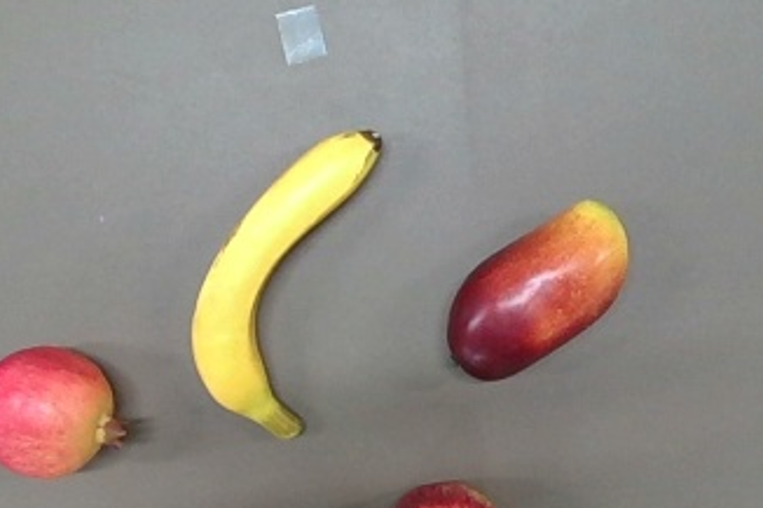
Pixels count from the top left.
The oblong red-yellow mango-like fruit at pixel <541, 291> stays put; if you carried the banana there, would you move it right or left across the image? Right
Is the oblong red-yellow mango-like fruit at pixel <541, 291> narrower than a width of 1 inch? No
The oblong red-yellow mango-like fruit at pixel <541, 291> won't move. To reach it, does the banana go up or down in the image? Down
